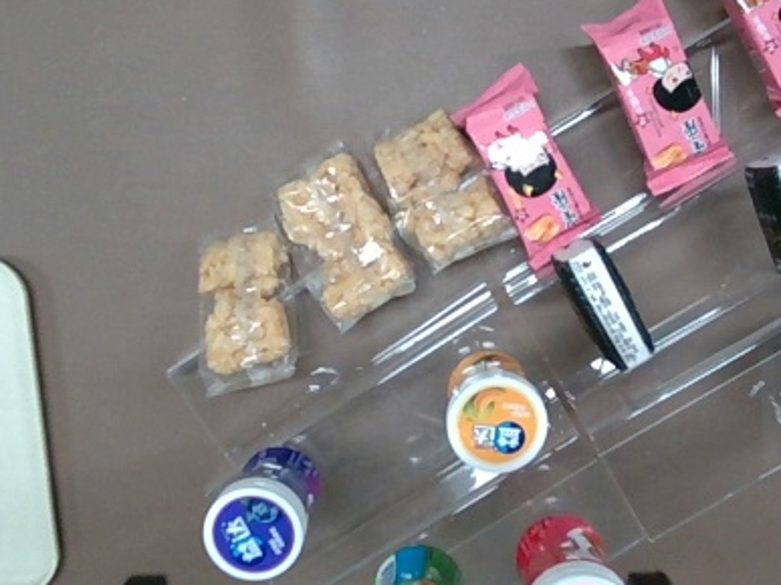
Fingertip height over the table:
0.431 meters
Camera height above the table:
0.577 meters
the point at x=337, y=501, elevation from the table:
0.000 meters
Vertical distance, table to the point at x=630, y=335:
0.140 meters
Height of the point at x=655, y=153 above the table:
0.062 meters
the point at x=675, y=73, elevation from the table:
0.064 meters
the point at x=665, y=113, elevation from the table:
0.063 meters
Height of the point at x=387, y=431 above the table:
0.000 meters
